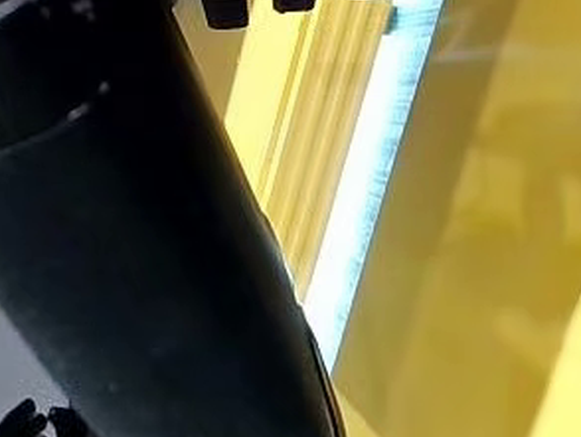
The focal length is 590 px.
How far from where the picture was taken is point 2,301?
0.075m

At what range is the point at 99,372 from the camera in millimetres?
81

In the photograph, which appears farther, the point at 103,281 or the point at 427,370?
the point at 427,370

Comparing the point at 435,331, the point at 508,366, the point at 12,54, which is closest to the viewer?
the point at 12,54

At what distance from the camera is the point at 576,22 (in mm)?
647

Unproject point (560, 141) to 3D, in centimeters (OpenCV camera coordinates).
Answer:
(27.4, -8.1, 63.6)

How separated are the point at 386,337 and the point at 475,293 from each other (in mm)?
174

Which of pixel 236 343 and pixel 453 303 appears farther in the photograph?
pixel 453 303

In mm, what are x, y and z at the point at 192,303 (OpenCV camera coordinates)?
(-13, 11, 78)

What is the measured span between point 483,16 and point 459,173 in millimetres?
210

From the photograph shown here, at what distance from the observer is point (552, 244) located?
0.618 m

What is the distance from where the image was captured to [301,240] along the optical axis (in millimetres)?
348

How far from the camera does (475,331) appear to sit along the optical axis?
2.267 ft

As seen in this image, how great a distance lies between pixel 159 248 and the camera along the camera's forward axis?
0.072m

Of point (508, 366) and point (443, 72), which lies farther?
point (443, 72)

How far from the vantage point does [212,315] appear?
0.262 feet

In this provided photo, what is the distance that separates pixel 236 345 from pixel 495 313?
0.632 meters

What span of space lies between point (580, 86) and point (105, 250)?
65.6 cm

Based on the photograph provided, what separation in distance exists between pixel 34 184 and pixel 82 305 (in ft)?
0.059

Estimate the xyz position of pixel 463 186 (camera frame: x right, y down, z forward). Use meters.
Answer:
(0.210, -0.041, 0.756)

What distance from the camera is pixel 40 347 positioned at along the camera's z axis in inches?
3.16

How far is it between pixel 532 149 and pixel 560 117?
4.4cm

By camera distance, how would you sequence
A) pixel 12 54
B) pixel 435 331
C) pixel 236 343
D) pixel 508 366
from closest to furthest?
pixel 12 54, pixel 236 343, pixel 508 366, pixel 435 331
